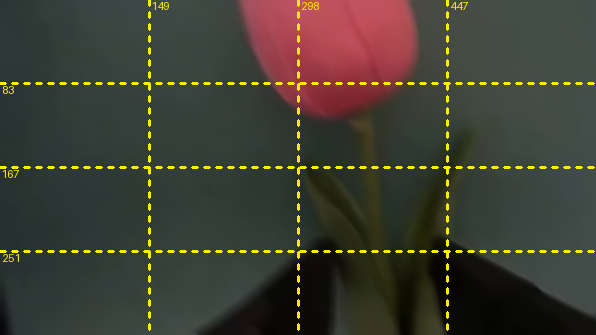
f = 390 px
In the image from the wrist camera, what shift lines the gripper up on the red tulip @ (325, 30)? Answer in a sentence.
The move is 1.4 cm to the left and 5.8 cm up.

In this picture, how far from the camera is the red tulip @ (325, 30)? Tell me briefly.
6.9 cm or so.

